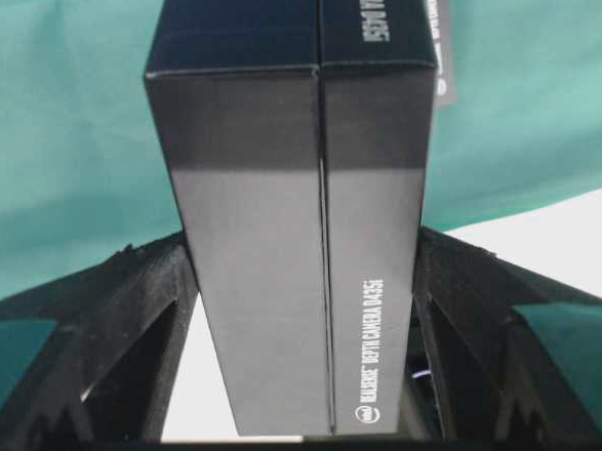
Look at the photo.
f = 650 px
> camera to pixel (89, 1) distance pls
41.6 cm.
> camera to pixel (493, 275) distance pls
12.0 cm.
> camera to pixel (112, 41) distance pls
43.3 cm.
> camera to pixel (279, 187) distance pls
13.5 cm.
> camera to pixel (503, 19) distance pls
47.8 cm.
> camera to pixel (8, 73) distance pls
43.2 cm.
